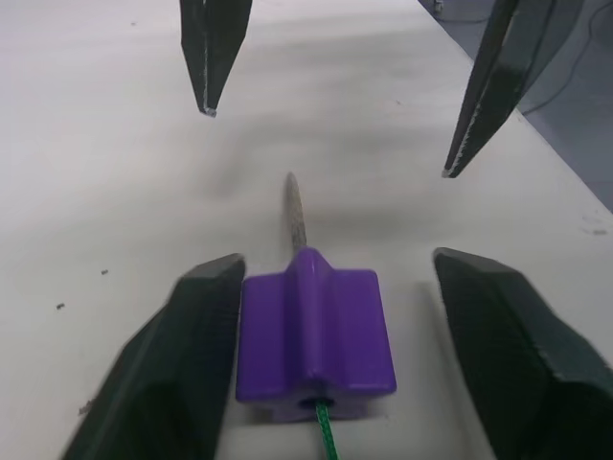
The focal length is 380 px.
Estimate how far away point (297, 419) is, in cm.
8.7
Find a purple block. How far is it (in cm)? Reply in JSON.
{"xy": [313, 342], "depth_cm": 7.1}
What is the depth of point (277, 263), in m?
0.12
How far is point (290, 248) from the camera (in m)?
0.12
